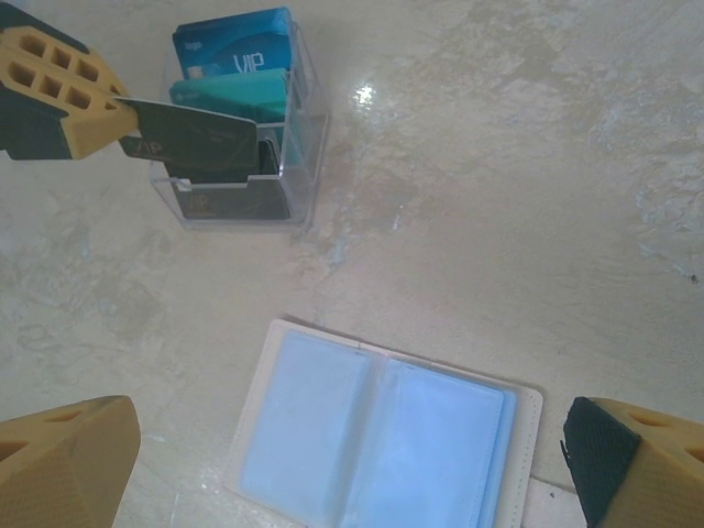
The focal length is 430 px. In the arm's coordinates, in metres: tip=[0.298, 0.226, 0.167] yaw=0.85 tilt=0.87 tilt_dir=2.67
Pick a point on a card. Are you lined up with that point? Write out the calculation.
Card: at (245, 43)
Going straight down, the gripper lands at: (435, 423)
Error right in the picture ≈ -0.095 m
Error up in the picture ≈ 0.225 m
Picture right, in the arm's axes = (cos(yaw), sin(yaw)) = (cos(0.85), sin(0.85)) = (0.660, 0.751)
Picture up, in the arm's axes = (-sin(yaw), cos(yaw)) = (-0.751, 0.660)
Move = error right * picture right + error up * picture up = -0.095 * (0.660, 0.751) + 0.225 * (-0.751, 0.660) = (-0.232, 0.077) m
Target = tip + move = (0.298, 0.226) + (-0.232, 0.077) = (0.066, 0.303) m
Length of the move = sqrt((-0.232)^2 + 0.077^2) = 0.244 m
Lined up (within 0.02 m)? 0.244 >= 0.02, so no
